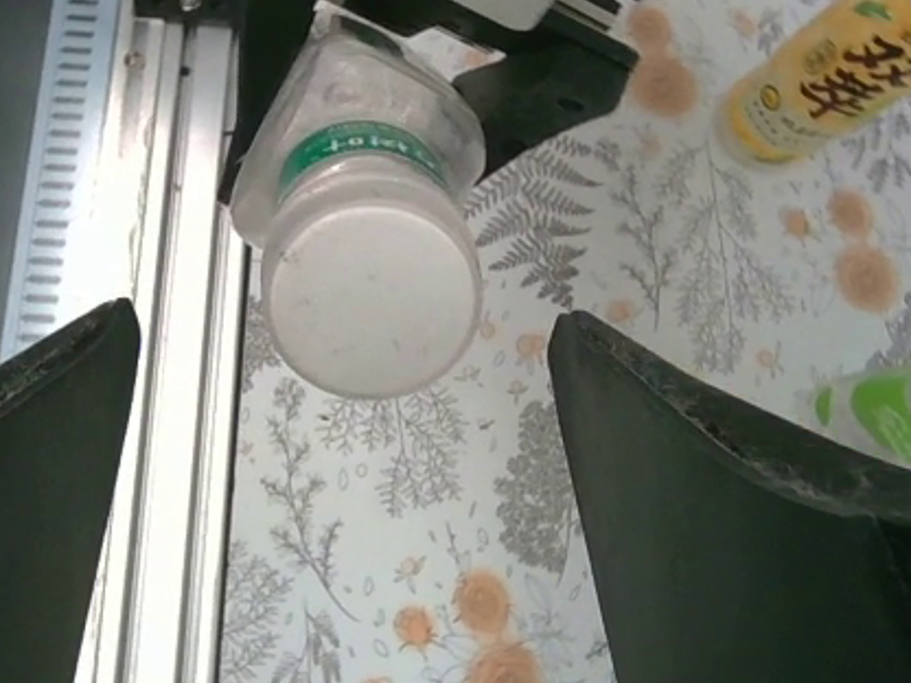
Suppose a detector swapped the horizontal pixel positions of the white cap at pixel (x=371, y=274) and the amber bottle at pixel (x=874, y=55), with x growing rightward. Would the x-value it gives the white cap at pixel (x=371, y=274) be too small or too large?

Too large.

If the photo were cut vertically halfway between the amber bottle at pixel (x=874, y=55) and the white cap at pixel (x=371, y=274), would the white cap at pixel (x=371, y=274) be on the left or right piece?

Left.

Suppose a leash fixed at the camera lets a toy go as far as the white cap at pixel (x=371, y=274) at most. Could the toy get to the amber bottle at pixel (x=874, y=55)?

No.

